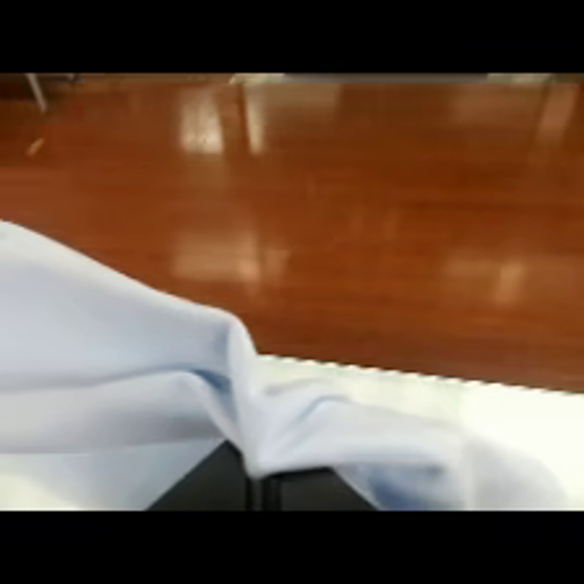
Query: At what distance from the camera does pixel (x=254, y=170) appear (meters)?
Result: 0.953 meters
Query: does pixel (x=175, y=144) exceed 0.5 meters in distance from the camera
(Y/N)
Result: Y
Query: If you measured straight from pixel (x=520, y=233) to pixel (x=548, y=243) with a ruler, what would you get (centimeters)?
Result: 3.8 centimeters
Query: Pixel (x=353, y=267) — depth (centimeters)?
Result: 79.7 centimeters
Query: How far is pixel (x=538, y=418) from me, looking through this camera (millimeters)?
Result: 649 millimeters
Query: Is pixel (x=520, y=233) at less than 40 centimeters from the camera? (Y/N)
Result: N
